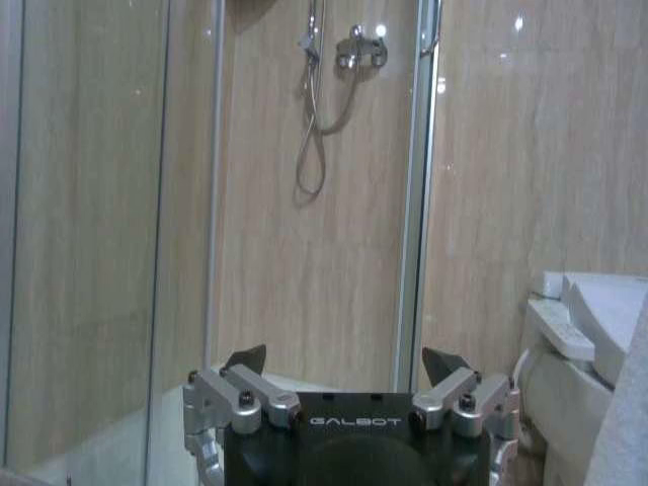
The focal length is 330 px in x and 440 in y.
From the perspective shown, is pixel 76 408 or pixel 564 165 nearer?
pixel 76 408

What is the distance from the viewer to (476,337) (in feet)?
4.122

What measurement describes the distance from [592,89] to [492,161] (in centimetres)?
38.3

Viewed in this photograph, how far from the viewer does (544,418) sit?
0.981 metres

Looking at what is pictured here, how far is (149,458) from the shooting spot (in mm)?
686

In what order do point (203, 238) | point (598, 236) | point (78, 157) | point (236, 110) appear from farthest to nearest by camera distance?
1. point (236, 110)
2. point (598, 236)
3. point (78, 157)
4. point (203, 238)

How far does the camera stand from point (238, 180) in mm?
1485

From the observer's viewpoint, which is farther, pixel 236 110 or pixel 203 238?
pixel 236 110

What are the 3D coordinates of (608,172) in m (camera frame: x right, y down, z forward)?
(0.997, -0.190, 1.182)

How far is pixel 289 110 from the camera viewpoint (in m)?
1.443

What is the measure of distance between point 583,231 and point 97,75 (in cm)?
158.8

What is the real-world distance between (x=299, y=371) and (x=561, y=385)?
0.930 metres

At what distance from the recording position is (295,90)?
4.723ft

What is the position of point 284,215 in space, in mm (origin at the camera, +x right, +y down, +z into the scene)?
(-199, -94, 1439)

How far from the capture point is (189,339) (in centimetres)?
69.4

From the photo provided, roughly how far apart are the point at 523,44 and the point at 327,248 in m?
0.956

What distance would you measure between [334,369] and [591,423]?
0.853 meters

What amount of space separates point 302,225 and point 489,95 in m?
0.835

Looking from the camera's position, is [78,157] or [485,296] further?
[485,296]

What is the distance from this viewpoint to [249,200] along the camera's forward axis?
4.833 ft

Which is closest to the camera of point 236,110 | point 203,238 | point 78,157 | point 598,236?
point 203,238

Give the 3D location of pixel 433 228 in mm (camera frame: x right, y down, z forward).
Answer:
(402, -45, 1278)

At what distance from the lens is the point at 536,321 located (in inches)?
37.22
